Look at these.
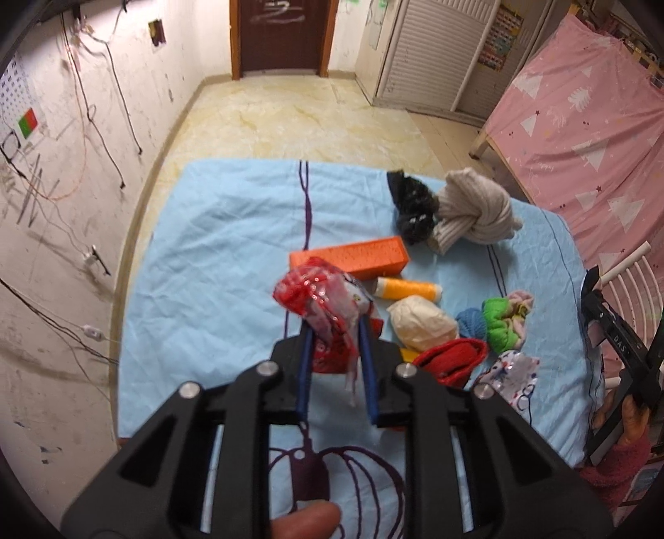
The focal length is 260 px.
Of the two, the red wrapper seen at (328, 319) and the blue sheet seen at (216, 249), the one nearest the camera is the red wrapper.
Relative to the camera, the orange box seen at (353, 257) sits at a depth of 7.5 inches.
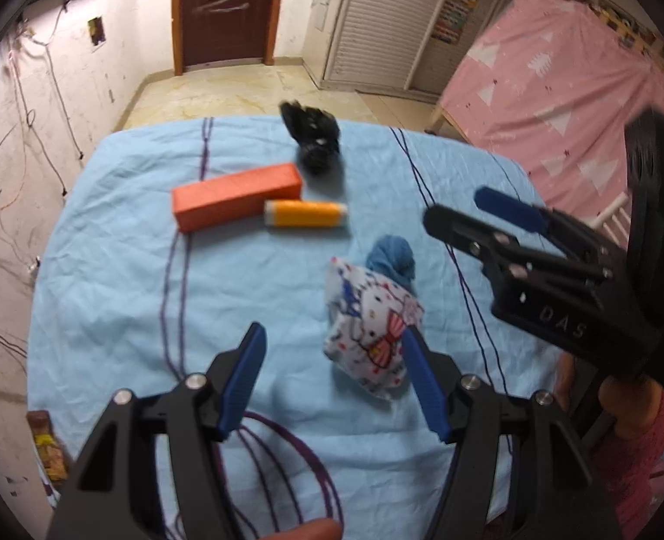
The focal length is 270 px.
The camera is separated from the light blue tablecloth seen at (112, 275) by 5.4 inches.
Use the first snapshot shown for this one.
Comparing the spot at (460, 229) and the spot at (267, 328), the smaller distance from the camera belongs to the spot at (267, 328).
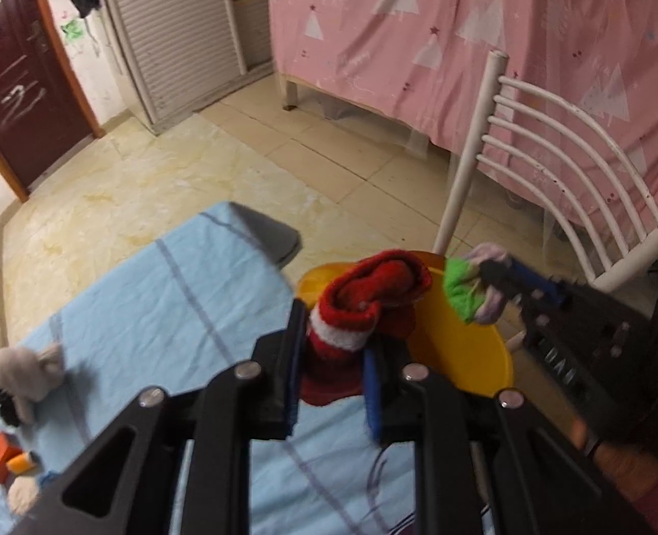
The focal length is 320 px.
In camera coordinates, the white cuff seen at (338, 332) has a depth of 3.6 inches.
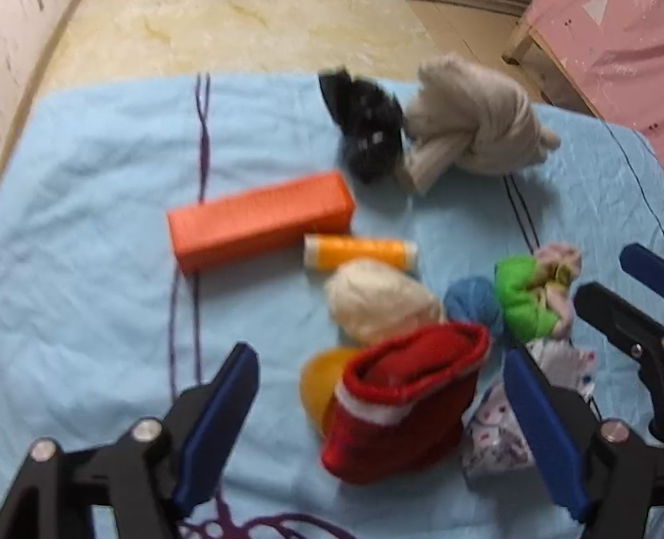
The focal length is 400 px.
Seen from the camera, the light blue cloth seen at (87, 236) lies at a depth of 7.3 inches.
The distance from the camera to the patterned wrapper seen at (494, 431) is 5.4 inches.
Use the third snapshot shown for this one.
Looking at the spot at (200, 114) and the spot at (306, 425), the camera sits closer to the spot at (306, 425).
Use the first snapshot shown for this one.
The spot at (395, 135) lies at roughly 63.3 inches from the camera.
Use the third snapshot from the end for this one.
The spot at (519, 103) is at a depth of 38.6 inches.
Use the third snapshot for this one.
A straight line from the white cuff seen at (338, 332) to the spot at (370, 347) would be 0.5 inches long.
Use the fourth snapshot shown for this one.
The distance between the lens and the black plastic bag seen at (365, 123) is 8.0 inches.
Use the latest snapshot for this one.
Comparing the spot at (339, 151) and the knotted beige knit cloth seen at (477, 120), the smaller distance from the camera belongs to the knotted beige knit cloth seen at (477, 120).
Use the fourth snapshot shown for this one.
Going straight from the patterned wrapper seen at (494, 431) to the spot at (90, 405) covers 6.9 inches.
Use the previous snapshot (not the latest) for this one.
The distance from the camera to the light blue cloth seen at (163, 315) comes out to 9.9 inches.
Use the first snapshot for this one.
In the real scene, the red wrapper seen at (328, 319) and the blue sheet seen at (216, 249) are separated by 5.6 inches, point to point.
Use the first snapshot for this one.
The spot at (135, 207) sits 37.1 inches from the camera.
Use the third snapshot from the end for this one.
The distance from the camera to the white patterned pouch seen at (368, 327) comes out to 4.9 inches.
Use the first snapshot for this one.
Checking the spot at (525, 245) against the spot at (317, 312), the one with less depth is the spot at (317, 312).
